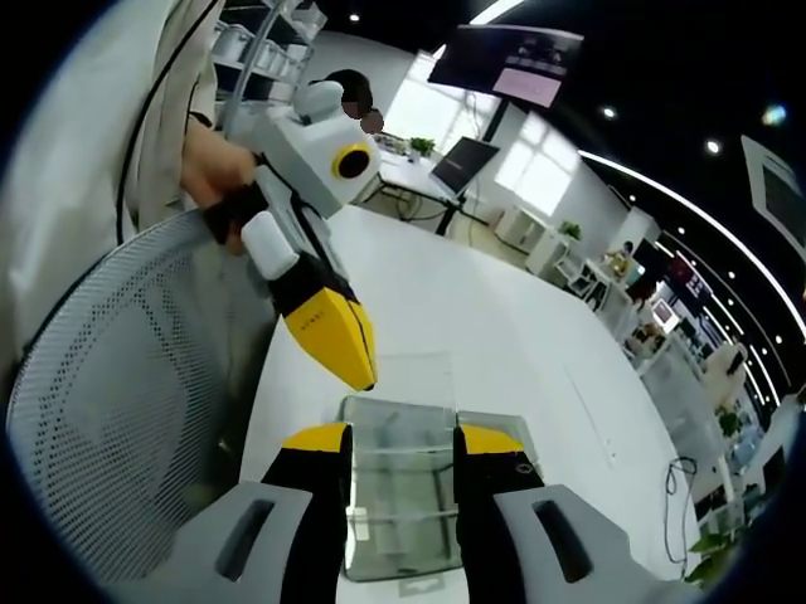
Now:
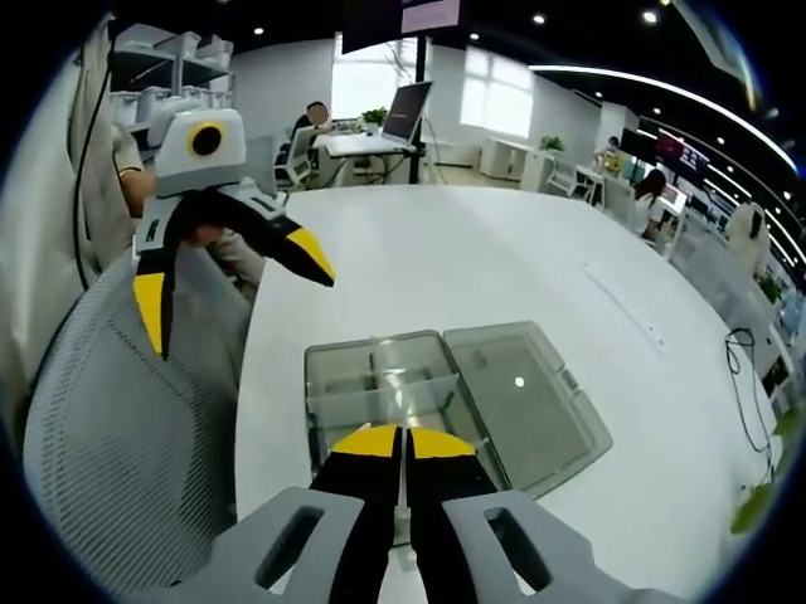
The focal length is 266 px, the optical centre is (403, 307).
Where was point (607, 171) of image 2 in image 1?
[613, 274]
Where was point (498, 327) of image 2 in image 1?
[496, 416]
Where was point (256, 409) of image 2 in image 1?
[269, 429]
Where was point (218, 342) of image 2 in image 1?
[238, 343]
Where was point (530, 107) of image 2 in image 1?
[565, 189]
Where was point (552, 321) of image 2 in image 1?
[533, 417]
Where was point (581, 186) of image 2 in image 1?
[583, 279]
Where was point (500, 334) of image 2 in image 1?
[496, 422]
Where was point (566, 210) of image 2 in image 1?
[567, 308]
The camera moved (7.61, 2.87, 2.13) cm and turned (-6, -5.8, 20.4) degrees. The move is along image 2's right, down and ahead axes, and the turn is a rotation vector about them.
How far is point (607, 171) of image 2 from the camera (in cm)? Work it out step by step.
Same point in image 1: (613, 274)
Lens distortion: too large to triangulate
Depth ≈ 264.8 cm
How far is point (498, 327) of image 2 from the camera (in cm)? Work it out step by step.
Same point in image 1: (496, 416)
Lens distortion: too large to triangulate
Depth ≈ 25.8 cm
